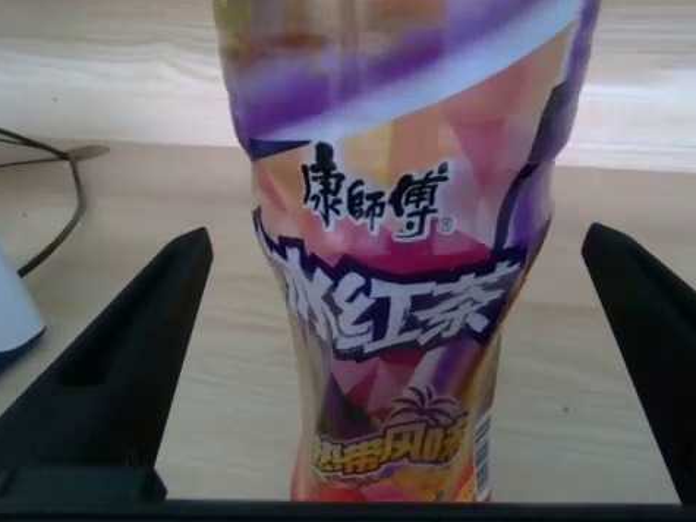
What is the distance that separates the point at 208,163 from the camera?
0.496 meters

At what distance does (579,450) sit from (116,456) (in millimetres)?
184

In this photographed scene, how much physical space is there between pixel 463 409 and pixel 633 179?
0.399m

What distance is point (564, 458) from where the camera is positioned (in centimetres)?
19.3

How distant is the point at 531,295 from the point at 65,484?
0.869 feet

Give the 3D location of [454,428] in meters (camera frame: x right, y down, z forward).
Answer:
(0.022, 0.035, 0.101)

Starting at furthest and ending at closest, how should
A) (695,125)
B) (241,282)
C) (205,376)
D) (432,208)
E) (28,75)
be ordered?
(28,75) → (695,125) → (241,282) → (205,376) → (432,208)

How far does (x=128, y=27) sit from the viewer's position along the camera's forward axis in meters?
0.494

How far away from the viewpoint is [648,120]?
40.8cm

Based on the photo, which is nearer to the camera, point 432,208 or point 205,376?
point 432,208

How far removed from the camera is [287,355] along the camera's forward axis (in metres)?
0.252

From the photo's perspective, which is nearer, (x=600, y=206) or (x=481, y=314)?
(x=481, y=314)

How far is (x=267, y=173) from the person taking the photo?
7.6 centimetres

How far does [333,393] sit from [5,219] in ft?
1.408

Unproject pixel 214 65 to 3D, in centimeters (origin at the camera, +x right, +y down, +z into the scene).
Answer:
(-13.4, -19.7, 49.3)

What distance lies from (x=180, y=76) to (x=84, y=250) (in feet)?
0.773

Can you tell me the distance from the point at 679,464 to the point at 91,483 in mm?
95

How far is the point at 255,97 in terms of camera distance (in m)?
0.071

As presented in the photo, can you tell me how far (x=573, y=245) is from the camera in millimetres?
327

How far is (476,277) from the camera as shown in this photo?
0.076 m

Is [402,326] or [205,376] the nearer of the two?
[402,326]

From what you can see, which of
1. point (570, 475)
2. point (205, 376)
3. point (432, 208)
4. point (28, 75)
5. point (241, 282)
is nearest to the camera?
point (432, 208)

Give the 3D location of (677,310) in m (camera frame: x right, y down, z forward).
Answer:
(0.063, 0.009, 0.090)
